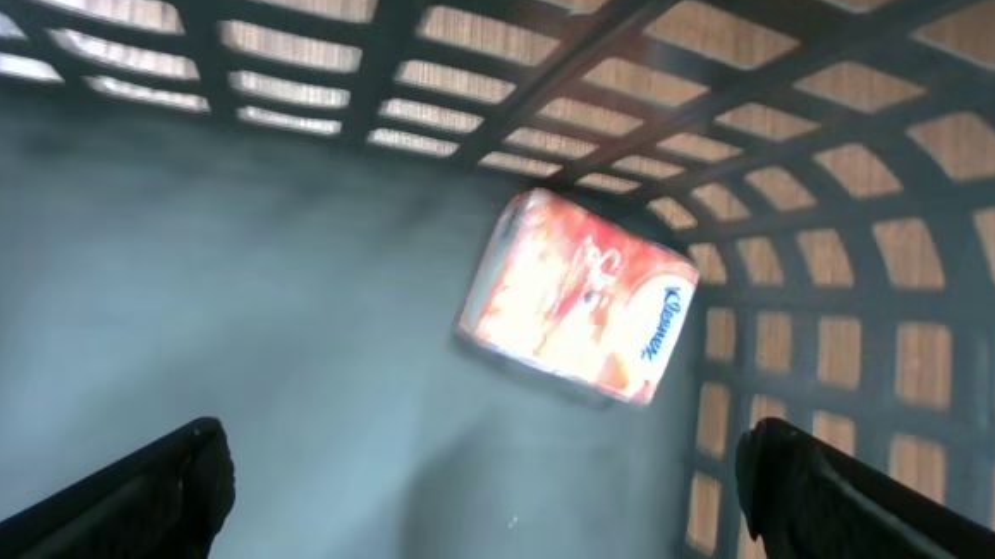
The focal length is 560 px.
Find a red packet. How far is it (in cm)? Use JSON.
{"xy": [581, 293], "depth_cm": 18.7}
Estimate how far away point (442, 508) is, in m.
0.193
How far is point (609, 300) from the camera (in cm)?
19.1
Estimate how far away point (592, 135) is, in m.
0.147
